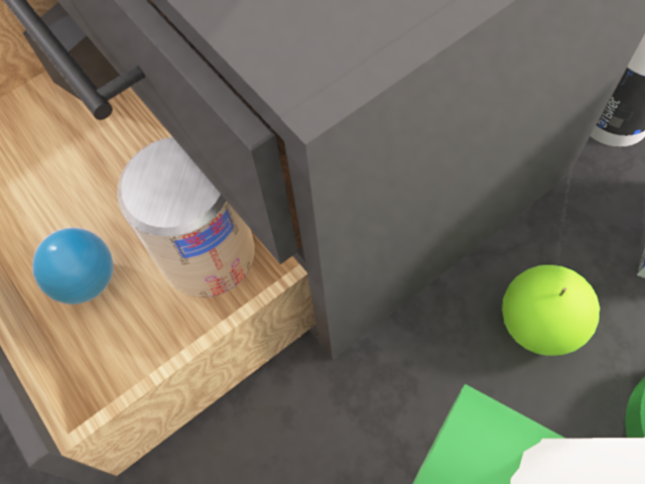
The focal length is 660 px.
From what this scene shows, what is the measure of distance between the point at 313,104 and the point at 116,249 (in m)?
0.32

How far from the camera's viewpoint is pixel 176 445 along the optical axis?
463 mm

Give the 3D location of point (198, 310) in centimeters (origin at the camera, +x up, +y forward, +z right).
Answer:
(-5.1, 48.8, -9.3)

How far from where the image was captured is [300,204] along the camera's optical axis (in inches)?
11.54

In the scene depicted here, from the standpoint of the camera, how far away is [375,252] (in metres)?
0.37

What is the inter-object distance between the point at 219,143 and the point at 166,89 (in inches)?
1.96

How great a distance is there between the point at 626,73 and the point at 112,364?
43.0 centimetres

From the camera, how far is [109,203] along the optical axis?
53.4 centimetres

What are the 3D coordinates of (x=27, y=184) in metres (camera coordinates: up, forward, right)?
(0.049, 0.546, -0.250)

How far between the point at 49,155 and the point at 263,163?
35.7 cm

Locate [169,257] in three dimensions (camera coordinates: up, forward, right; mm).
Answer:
(-10, 426, -100)

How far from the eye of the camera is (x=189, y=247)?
0.41m

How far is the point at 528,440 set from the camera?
10.65 inches

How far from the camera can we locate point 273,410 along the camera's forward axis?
0.47 m

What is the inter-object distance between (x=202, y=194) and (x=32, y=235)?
202mm

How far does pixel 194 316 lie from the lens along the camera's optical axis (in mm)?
486

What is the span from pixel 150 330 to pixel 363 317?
15.9 cm

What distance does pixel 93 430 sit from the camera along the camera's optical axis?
0.36m
